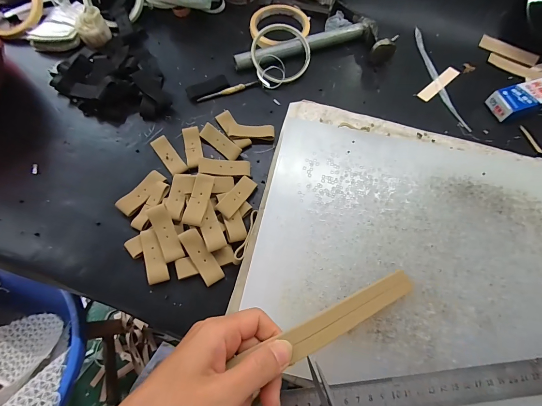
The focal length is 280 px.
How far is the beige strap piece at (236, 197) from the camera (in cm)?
32.5
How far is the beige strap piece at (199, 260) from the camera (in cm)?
29.6
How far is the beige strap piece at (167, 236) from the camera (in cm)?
30.1
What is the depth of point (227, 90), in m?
0.394
